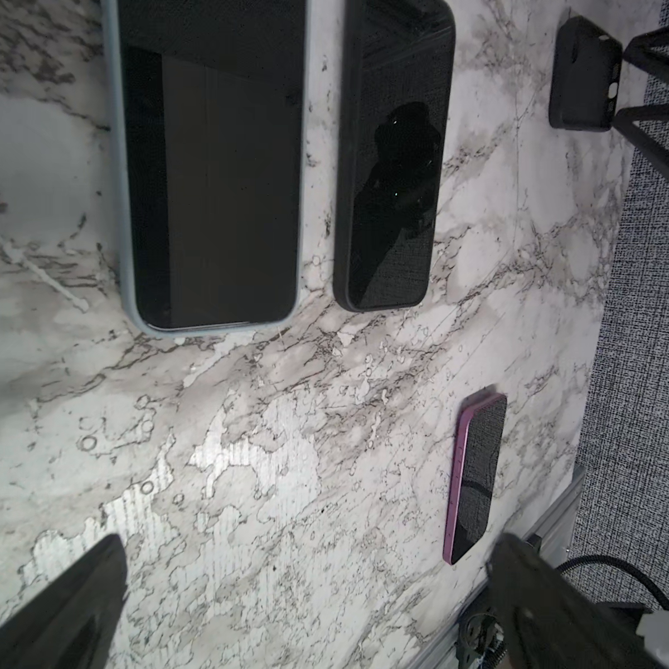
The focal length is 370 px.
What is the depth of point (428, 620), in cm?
35.4
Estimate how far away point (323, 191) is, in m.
0.18
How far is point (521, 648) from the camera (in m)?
0.08
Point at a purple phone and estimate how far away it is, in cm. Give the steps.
Position in the image: (481, 419)
Endpoints: (460, 558), (485, 394)
Apparent span = sqrt((485 - 460)**2 + (558 - 394)**2) = 166 px
Physical span ~ 15.0 cm
Depth = focal length * physical span / apparent span = 370 * 15.0 / 166 = 33.4 cm
